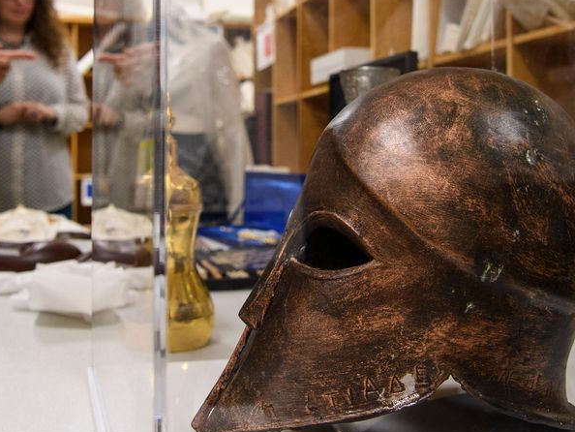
Judging from the image, the gold vase at column 183, row 257 is about 21.8 centimeters long.
The nearer to the camera, of the bronze corinthian helmet at column 425, row 263 and the gold vase at column 183, row 257, is the bronze corinthian helmet.
Measured in 3D, the distance from the gold vase at column 183, row 257 to the bronze corinthian helmet at column 425, row 263 is 28.8 centimeters.
